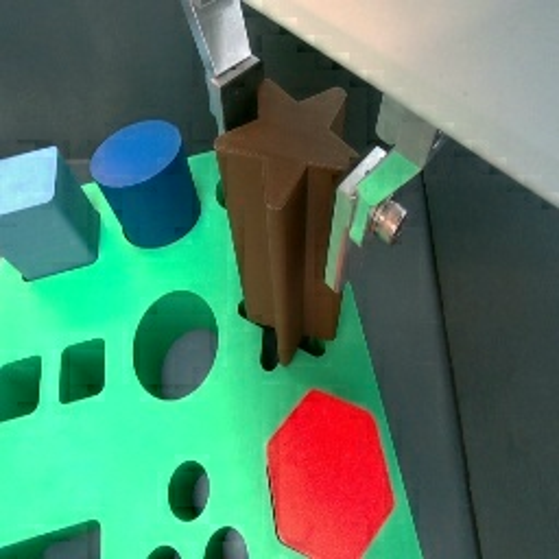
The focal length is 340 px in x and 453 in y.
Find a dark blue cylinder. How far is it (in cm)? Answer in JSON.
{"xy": [145, 175], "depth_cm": 18.9}
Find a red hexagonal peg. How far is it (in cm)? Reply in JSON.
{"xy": [330, 470], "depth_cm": 13.1}
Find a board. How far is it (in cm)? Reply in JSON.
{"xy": [132, 448], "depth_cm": 18.7}
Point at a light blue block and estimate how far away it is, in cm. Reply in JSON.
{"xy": [31, 208], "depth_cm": 18.7}
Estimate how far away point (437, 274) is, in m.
0.268
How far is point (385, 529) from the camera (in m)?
0.168
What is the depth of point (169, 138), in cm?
19.9
